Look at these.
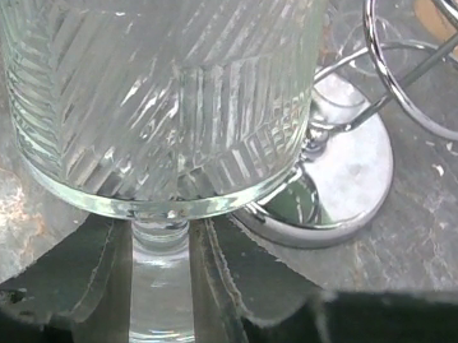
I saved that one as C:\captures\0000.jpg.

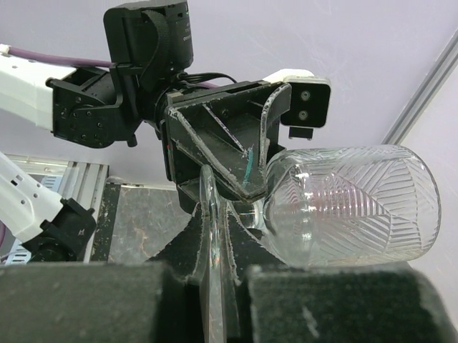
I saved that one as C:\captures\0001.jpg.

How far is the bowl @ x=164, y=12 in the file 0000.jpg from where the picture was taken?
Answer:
8.4 cm
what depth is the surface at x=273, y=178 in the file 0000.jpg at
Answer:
11.3 cm
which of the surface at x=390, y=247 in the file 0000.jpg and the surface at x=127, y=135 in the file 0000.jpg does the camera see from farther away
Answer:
the surface at x=390, y=247 in the file 0000.jpg
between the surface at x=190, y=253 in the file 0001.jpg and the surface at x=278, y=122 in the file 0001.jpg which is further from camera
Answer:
the surface at x=278, y=122 in the file 0001.jpg
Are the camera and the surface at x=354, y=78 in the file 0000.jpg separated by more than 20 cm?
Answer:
yes
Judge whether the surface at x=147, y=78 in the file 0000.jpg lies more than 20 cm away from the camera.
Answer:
no
